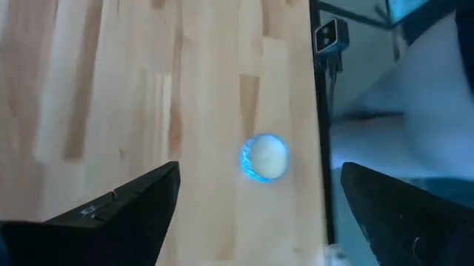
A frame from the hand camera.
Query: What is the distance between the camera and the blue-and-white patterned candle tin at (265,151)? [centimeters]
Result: Roughly 30.6 cm.
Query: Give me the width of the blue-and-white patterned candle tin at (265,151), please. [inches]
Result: 2.5 in or so.
